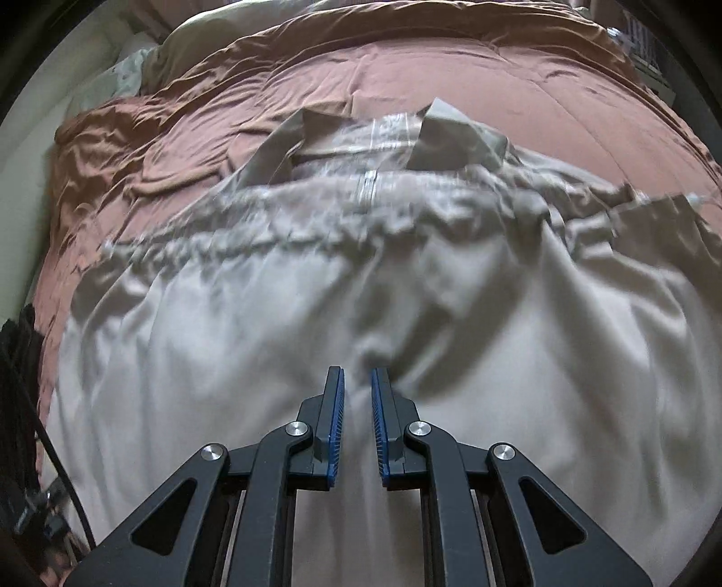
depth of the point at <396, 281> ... 5.5 inches
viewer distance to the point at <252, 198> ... 7.2 inches
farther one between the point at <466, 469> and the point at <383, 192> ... the point at <383, 192>
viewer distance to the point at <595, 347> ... 4.0 inches
